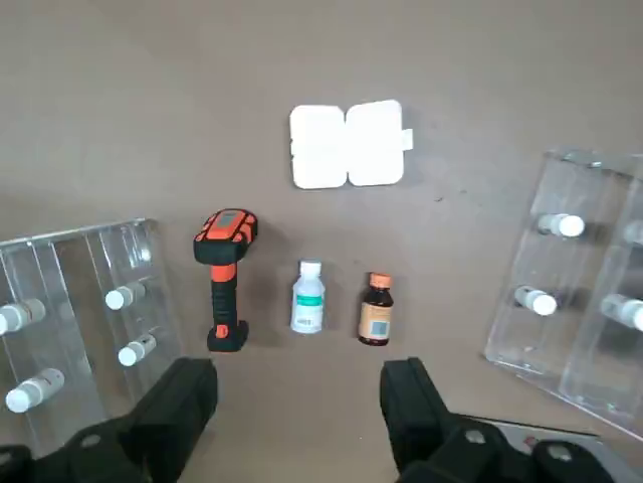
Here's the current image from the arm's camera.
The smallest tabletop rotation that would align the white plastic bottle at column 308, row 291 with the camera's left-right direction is 85°.
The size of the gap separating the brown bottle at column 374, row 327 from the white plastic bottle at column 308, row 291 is 5 cm.
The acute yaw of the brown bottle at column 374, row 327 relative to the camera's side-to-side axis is 85°.
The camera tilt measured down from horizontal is 82°.
